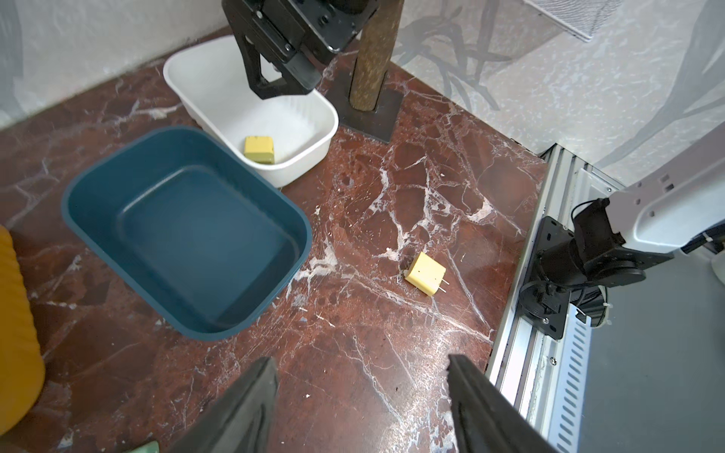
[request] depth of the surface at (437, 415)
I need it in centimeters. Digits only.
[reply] 30.5
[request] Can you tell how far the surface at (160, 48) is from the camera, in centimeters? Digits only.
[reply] 48.1
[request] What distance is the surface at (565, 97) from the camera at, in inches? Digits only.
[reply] 20.6
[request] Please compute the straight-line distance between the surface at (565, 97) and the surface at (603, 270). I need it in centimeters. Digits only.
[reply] 37.8
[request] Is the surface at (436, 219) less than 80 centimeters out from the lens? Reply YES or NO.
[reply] YES
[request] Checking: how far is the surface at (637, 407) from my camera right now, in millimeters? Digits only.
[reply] 356
